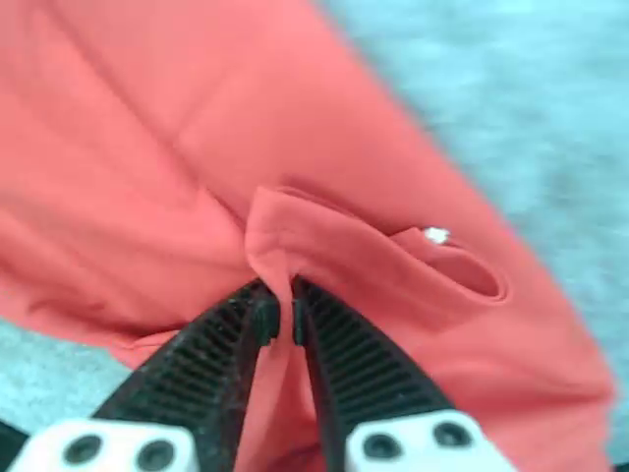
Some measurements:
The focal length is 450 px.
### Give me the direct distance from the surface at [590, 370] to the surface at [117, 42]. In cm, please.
16.7cm or so.

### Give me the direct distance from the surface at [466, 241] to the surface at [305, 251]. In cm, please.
4.4cm or so.

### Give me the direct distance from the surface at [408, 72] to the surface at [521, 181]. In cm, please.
4.1cm or so.

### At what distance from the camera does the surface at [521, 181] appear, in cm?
It's 11.2cm away.

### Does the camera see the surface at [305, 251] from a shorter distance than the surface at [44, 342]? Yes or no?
yes

